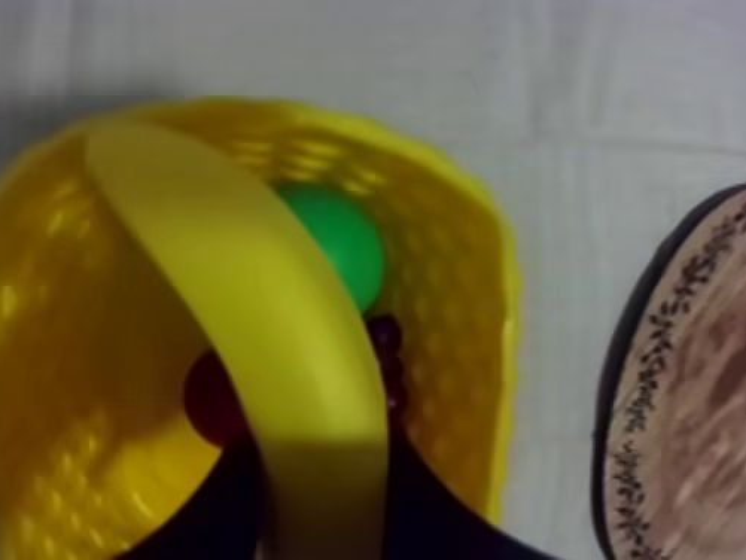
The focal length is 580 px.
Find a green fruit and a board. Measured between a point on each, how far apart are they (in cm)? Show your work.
Green fruit: pixel (340, 239), depth: about 23.0 cm
Board: pixel (712, 389), depth: about 30.3 cm
Gap in the image plane: about 26.7 cm
Depth gap = 30.3 - 23.0 = 7.3 cm
Straight-line distance = sqrt(gap in the image plane^2 + depth gap^2) = sqrt(26.7^2 + 7.3^2) = 27.7 cm
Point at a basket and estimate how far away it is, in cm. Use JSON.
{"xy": [27, 298], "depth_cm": 19.0}
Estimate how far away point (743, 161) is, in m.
0.30
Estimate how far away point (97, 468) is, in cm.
22.5
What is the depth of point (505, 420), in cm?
19.8
